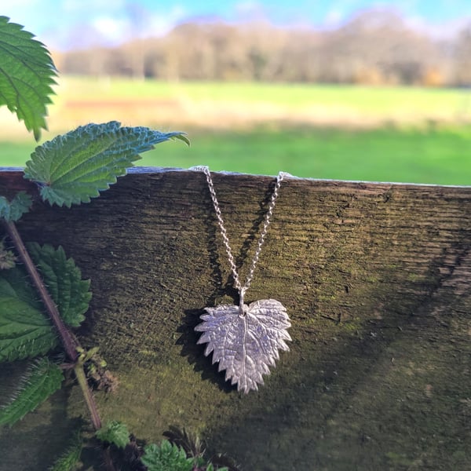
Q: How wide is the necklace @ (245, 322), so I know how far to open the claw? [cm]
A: 2.3 cm
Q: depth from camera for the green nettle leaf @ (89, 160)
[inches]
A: 6.5 in
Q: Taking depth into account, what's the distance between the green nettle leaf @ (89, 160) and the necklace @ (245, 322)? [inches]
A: 2.3 in
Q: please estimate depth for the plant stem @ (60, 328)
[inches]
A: 6.7 in
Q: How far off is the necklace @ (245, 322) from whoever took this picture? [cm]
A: 16.6 cm
